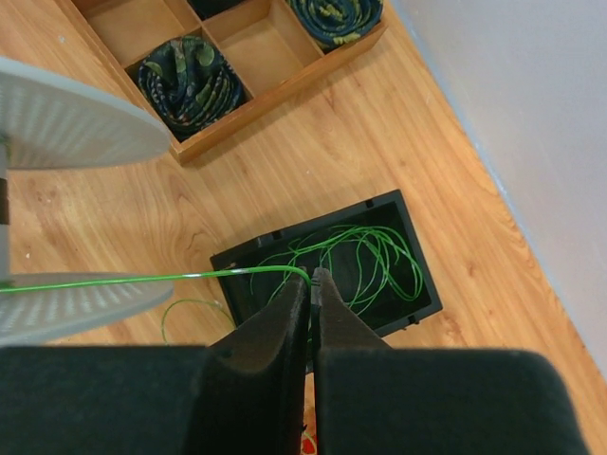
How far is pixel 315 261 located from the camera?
0.41 metres

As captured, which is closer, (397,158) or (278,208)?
(278,208)

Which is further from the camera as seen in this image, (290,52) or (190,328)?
(290,52)

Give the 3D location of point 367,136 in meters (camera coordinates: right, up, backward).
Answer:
(0.074, 0.104, -0.460)

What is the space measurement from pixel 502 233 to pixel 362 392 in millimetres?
516

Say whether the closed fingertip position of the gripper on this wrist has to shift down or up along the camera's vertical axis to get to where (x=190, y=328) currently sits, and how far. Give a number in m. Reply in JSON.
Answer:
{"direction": "down", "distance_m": 0.077}

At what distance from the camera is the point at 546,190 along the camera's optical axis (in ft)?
1.42

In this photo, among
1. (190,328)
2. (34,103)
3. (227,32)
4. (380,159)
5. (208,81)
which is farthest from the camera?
(380,159)

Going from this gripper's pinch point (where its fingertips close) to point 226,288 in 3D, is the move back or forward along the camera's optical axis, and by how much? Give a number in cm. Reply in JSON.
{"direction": "forward", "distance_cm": 22.4}

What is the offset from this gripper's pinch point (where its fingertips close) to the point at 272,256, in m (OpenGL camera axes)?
(-0.033, -0.009, -0.250)

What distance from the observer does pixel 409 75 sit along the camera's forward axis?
482mm

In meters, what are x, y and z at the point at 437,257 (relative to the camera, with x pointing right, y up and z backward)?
(0.156, -0.035, -0.463)

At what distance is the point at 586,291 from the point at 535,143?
0.19 m

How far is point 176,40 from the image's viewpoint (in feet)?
1.13

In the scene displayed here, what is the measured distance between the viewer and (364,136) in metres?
0.46

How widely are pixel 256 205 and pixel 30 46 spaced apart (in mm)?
253

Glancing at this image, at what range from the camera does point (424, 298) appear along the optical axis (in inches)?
14.89

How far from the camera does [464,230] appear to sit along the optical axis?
475 millimetres

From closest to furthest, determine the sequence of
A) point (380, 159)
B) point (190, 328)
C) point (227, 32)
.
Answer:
point (190, 328) → point (227, 32) → point (380, 159)

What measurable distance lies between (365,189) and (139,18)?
0.943ft

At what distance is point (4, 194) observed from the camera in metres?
0.16

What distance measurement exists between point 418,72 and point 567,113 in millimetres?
180

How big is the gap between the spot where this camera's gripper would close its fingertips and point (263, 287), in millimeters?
269

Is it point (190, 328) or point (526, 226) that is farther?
point (526, 226)

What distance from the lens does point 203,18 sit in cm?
38.9

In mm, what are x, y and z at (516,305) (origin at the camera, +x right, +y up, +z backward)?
(261, -96, -481)

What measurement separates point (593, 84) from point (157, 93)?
1.238 ft
